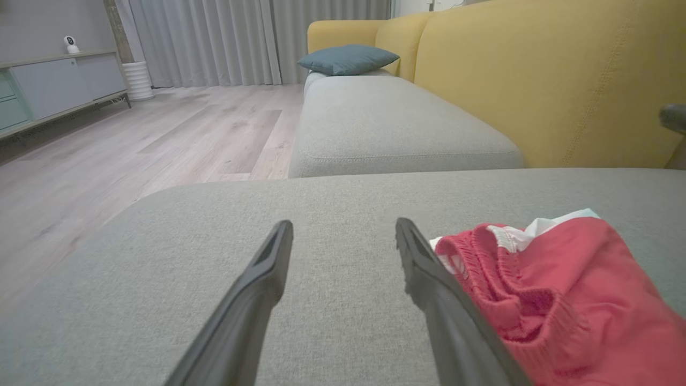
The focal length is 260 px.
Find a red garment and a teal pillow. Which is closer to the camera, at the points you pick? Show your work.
Red garment: at (591, 331), depth: about 15.2 cm
Teal pillow: at (353, 59), depth: about 151.6 cm
Comparison: 15.2 < 151.6
Closer to the camera: red garment
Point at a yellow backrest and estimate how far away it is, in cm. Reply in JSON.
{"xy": [563, 68], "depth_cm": 53.9}
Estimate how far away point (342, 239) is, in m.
0.272
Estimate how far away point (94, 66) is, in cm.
200.4
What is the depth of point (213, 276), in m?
0.238
